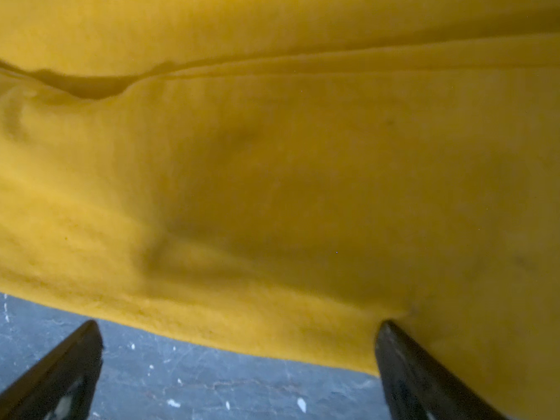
The horizontal offset in the image from the tool tip to the cloth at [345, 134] is 2.9 centimeters right.
Viewed through the wrist-mounted camera, the cloth is displaced vertically from the gripper's boresight by 6.0 centimeters up.
Counting only the direction the gripper points, the cloth is ahead of the jaw tips by 1.9 centimeters.
